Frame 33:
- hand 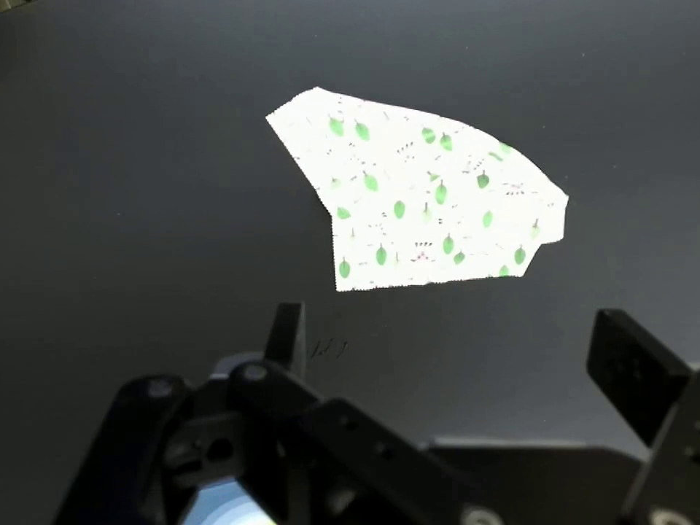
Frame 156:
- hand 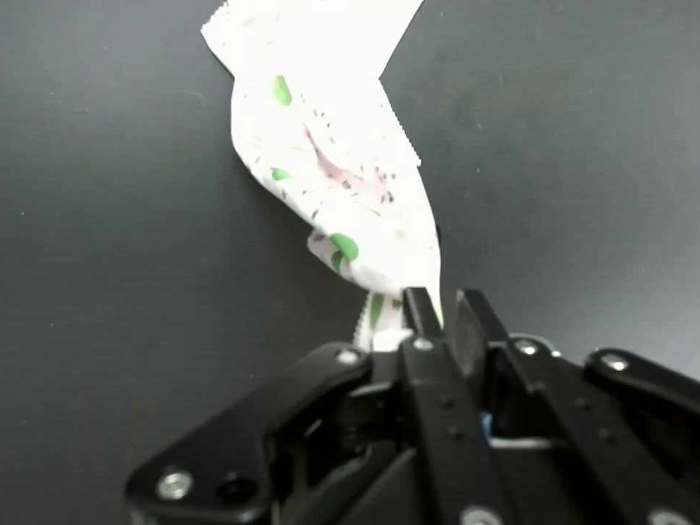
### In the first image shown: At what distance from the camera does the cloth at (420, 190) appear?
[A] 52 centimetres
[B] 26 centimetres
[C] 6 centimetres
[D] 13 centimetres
[A] 52 centimetres

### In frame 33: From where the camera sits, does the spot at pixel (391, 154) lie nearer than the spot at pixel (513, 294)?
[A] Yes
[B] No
[A] Yes

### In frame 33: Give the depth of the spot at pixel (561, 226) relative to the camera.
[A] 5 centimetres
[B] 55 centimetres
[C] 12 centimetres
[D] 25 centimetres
[B] 55 centimetres

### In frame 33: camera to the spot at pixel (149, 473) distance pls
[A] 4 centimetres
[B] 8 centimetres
[B] 8 centimetres

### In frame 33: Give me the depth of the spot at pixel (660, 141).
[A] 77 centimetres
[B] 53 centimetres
[B] 53 centimetres

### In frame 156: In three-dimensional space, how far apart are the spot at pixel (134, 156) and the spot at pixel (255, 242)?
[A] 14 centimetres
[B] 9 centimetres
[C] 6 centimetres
[B] 9 centimetres

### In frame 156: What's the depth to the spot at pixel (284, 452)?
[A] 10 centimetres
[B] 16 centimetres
[A] 10 centimetres

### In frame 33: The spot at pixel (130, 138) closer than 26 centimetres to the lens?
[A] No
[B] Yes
[A] No

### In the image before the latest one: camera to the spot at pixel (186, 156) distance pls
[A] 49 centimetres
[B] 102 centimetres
[A] 49 centimetres

